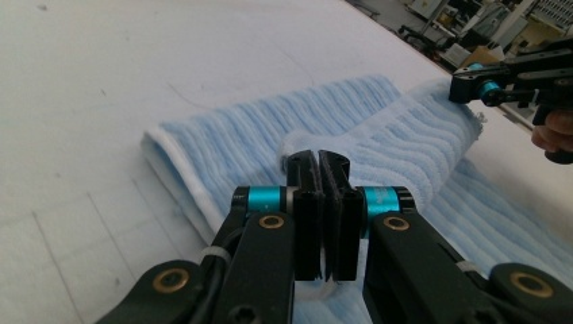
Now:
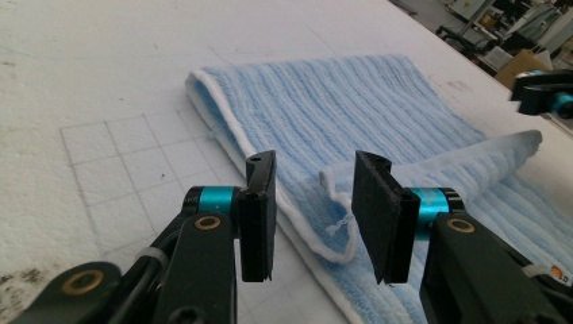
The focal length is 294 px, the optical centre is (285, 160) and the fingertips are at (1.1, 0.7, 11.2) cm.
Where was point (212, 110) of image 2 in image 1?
[177, 177]
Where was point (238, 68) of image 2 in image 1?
[204, 118]
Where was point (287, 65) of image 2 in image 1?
[261, 104]
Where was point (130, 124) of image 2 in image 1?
[70, 211]
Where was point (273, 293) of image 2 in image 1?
out of view
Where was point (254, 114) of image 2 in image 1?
[227, 175]
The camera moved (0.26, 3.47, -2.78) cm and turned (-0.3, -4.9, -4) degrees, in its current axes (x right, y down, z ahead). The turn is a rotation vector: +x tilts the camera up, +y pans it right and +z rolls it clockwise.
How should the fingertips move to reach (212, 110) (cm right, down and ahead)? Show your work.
Match in image 1: (177, 177)
Lens distortion: small
With the camera's turn undone = (177, 177) rotated by (0.3, 4.9, 4) degrees = (204, 169)
Shift in y = 169 - 110 = 59 px
Pixels from centre = 169 - 160 = 9 px
Depth = (focal length · move down - pixels from centre · move ahead) / shift = (294 · 3.47 - 9 · (-2.78)) / 59 = (1020.18 - (-25.02)) / 59 = 1045.2 / 59 = 17.7 cm
Right of the camera = (x - centre x) · depth / focal length = (212 - 285) · 17.7 / 294 = -4.4 cm
Down from the camera = (y - centre y) · depth / focal length = (110 - 160) · 17.7 / 294 = -3.0 cm
From the fingertips = (right, down, depth) - fingertips = (-4.4, -3.0, 17.7) - (1.1, 0.7, 11.2) = (-5.5, -3.7, 6.5) cm
Between the fingers? no
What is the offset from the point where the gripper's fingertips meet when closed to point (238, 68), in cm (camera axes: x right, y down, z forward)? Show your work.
Match in image 1: (204, 118)
Lens distortion: small
With the camera's turn undone = (204, 118) rotated by (0.3, 4.9, 4) degrees = (234, 113)
Shift in y = 113 - 68 = 45 px
Pixels from centre = 113 - 160 = -47 px
Depth = (focal length · move down - pixels from centre · move ahead) / shift = (294 · 3.47 - (-47) · (-2.78)) / 45 = (1020.18 - 130.66) / 45 = 889.52 / 45 = 19.8 cm
Right of the camera = (x - centre x) · depth / focal length = (238 - 285) · 19.8 / 294 = -3.2 cm
Down from the camera = (y - centre y) · depth / focal length = (68 - 160) · 19.8 / 294 = -6.2 cm
From the fingertips = (right, down, depth) - fingertips = (-3.2, -6.2, 19.8) - (1.1, 0.7, 11.2) = (-4.3, -6.9, 8.6) cm
Between the fingers? no
